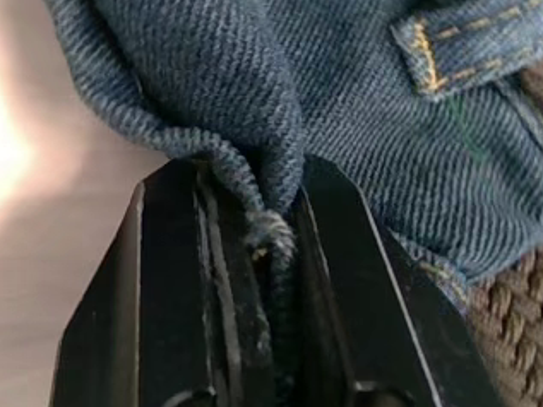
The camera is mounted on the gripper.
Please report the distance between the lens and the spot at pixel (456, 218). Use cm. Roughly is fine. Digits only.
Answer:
10
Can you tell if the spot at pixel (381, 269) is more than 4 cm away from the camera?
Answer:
Yep
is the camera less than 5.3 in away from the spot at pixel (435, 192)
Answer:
Yep
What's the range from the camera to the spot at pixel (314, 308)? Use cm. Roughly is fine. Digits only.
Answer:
7
